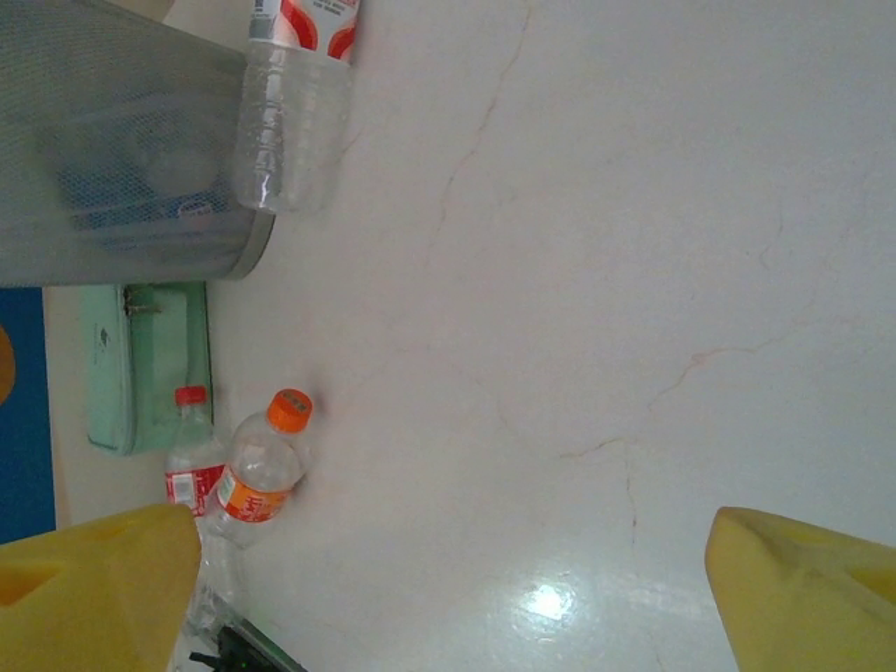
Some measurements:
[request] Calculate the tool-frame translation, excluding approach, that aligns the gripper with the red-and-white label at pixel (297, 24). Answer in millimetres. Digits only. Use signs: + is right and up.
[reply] -96, 93
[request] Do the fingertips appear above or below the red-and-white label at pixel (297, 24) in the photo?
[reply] below
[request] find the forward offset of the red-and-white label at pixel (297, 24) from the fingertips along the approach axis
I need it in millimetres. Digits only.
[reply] 320
